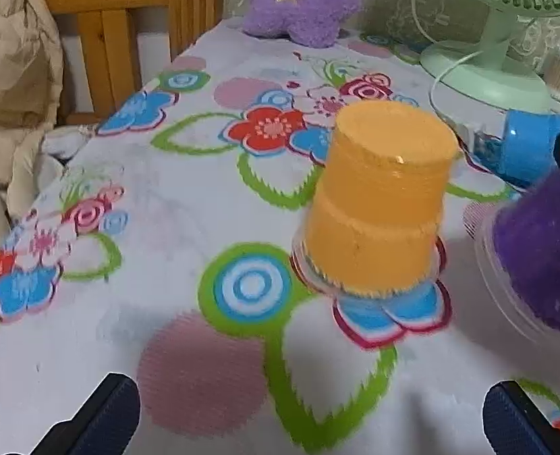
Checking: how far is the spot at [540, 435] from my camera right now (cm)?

about 7.2 centimetres

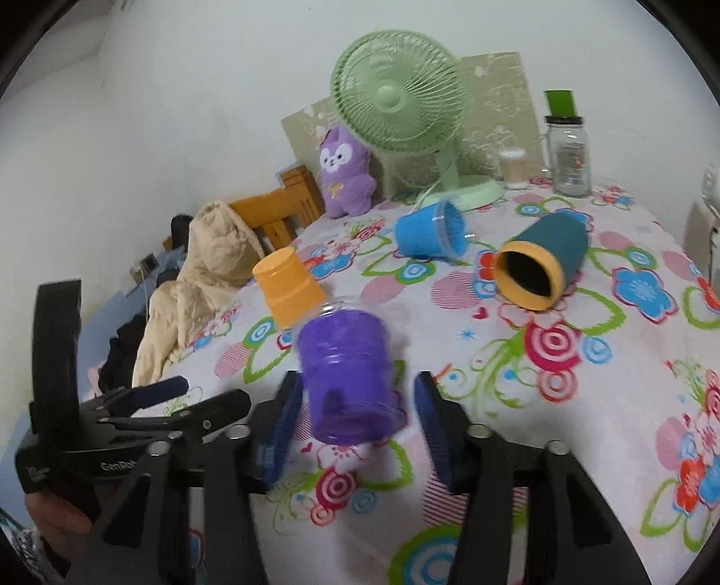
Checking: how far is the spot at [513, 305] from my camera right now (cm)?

about 22.1 centimetres

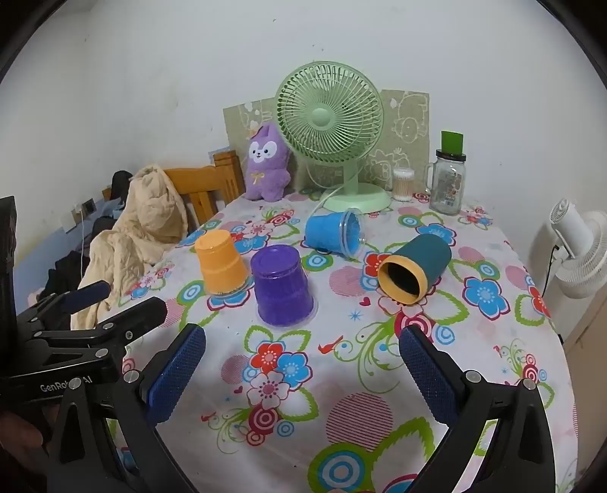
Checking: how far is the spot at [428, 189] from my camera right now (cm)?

about 56.3 centimetres

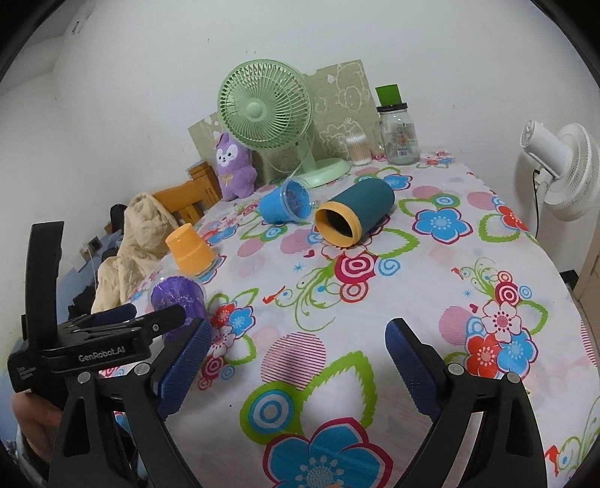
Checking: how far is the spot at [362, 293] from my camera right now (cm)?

about 21.9 centimetres

